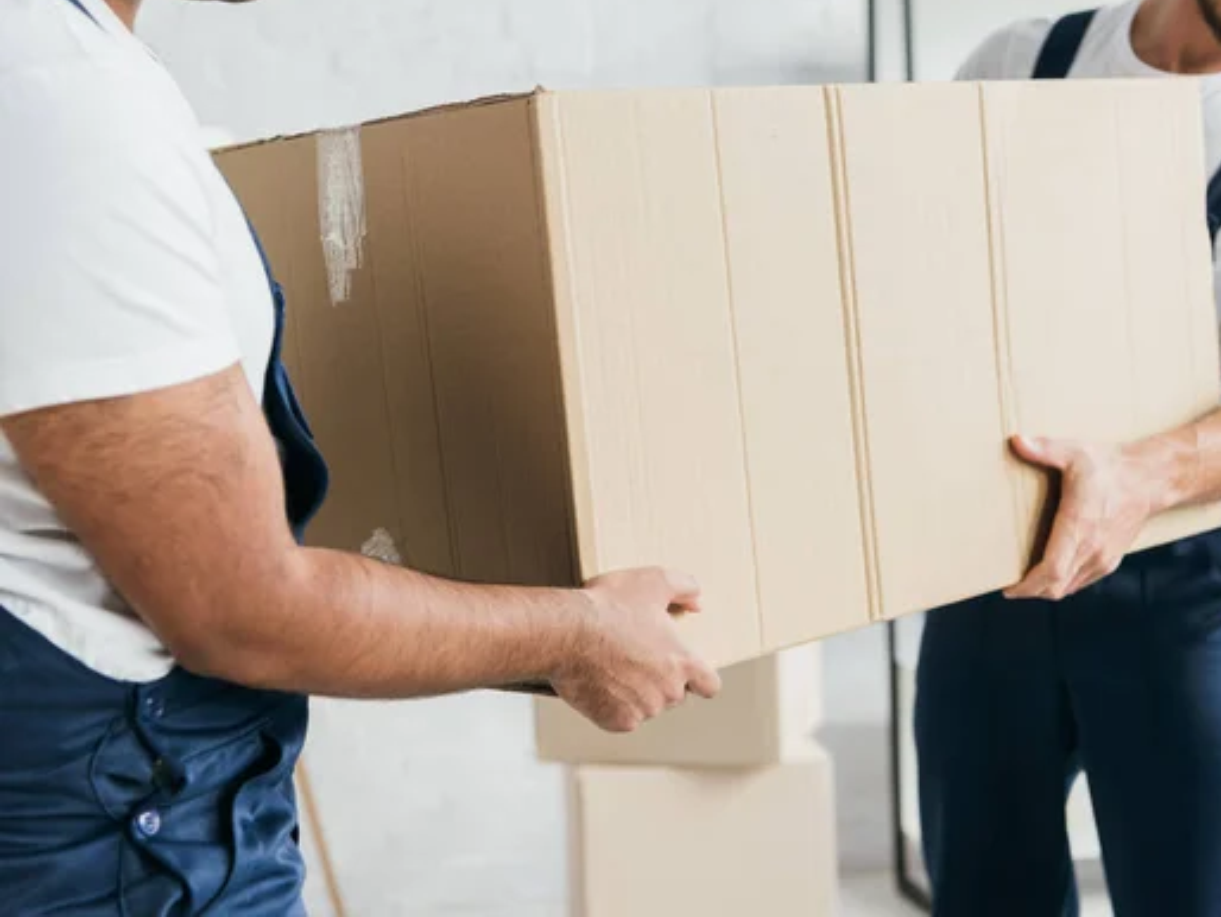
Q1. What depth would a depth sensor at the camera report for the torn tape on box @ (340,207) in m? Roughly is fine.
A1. 2.1 meters

